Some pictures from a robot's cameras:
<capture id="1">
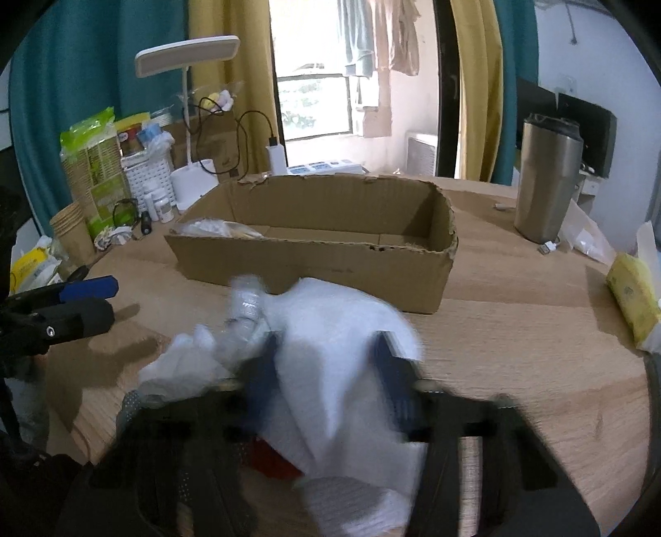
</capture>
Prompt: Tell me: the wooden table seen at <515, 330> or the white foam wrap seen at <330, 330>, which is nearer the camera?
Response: white foam wrap

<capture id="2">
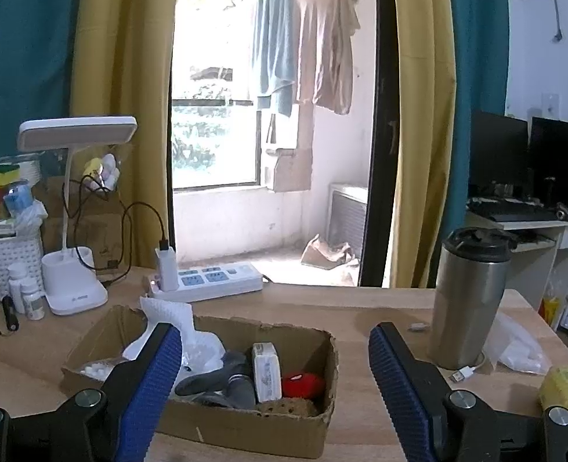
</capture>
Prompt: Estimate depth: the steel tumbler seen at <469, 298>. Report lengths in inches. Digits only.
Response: 14.1

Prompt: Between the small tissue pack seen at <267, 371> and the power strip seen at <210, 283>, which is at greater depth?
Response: power strip

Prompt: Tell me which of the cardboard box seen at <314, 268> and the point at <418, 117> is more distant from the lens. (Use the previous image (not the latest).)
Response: point at <418, 117>

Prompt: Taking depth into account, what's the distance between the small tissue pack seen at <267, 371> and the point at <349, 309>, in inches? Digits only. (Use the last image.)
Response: 10.4

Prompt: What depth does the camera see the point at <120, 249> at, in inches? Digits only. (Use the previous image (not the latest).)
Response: 13.3

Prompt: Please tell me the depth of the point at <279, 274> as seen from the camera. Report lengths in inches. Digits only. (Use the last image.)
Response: 95.8

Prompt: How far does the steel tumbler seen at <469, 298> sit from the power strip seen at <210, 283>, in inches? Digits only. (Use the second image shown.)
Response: 15.1

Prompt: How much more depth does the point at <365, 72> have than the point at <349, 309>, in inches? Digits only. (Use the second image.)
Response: 43.5

